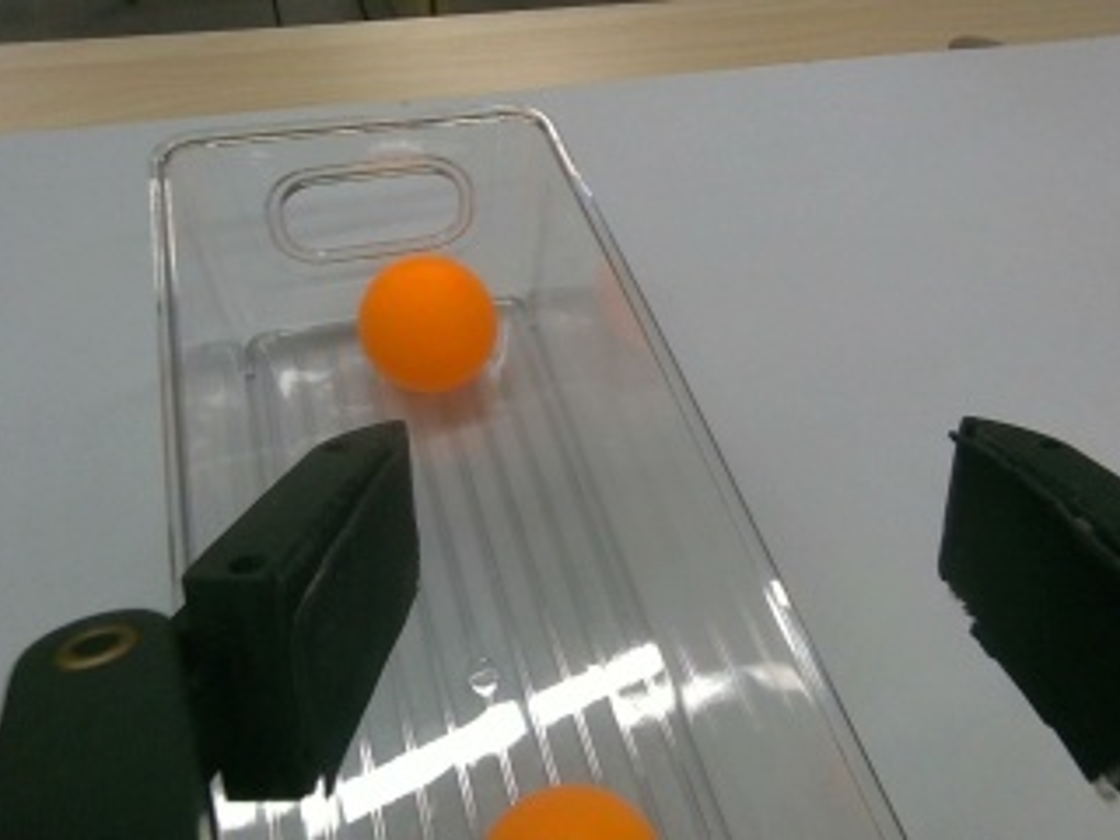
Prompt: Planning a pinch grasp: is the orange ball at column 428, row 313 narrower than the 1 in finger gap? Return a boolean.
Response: false

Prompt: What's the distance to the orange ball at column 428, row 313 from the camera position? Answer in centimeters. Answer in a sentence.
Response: The estimated depth of the orange ball at column 428, row 313 from the camera is 21.6 cm.

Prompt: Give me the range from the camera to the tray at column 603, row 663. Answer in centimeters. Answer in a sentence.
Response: Seen from the camera, the tray at column 603, row 663 lies at a depth of 20.2 cm.

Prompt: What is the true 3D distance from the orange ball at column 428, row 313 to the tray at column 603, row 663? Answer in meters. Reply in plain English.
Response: Straight-line distance, the orange ball at column 428, row 313 to the tray at column 603, row 663: 0.108 m.

